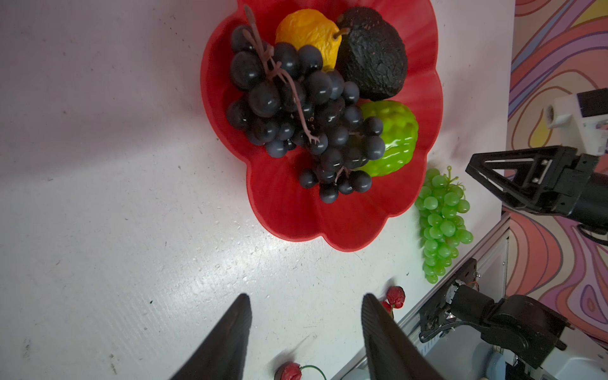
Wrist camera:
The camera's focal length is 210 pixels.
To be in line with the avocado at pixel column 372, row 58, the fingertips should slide six centimetres to the right.
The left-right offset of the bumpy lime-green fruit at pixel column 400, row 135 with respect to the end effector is nine centimetres to the right.
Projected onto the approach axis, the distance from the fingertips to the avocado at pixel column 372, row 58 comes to fifteen centimetres.
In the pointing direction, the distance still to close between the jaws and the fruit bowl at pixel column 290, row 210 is ten centimetres.
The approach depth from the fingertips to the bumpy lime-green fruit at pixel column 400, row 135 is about twelve centimetres.
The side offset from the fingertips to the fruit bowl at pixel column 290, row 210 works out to one centimetre to the left.
